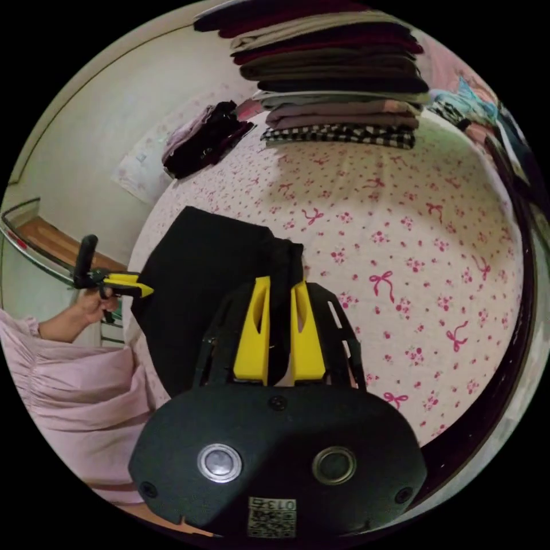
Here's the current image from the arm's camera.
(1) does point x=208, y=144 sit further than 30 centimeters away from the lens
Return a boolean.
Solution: True
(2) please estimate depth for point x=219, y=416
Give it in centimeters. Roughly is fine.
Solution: 4 centimeters
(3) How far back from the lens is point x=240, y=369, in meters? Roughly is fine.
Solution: 0.06 meters
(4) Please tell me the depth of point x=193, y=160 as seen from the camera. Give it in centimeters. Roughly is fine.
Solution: 53 centimeters
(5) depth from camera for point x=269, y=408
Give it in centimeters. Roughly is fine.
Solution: 4 centimeters
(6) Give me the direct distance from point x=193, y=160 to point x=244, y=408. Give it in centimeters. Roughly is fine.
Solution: 83 centimeters
